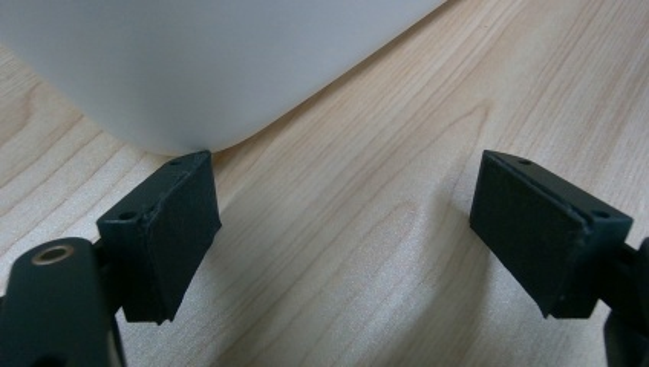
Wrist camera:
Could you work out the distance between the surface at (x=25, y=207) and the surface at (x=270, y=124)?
3.2 inches
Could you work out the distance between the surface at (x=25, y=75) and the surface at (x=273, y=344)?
5.3 inches
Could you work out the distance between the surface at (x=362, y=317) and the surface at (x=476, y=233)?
1.6 inches
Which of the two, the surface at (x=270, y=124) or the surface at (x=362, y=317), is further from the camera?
the surface at (x=270, y=124)
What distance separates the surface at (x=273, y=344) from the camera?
3.5 inches
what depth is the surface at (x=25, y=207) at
4.1 inches
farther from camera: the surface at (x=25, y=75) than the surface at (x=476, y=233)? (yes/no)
yes
